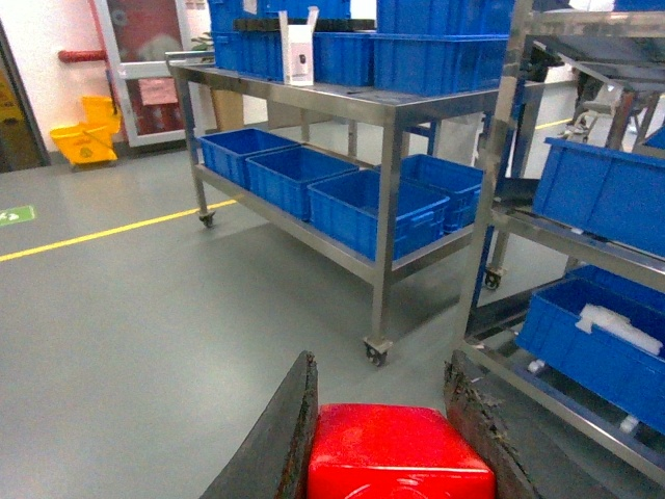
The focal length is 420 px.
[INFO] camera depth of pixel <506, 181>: 1064 millimeters
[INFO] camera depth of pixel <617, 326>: 1018 millimeters
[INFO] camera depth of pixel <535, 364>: 1152 millimeters
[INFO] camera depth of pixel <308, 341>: 1633 millimeters
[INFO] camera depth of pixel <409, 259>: 1398 millimeters
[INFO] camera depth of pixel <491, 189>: 1011 millimeters
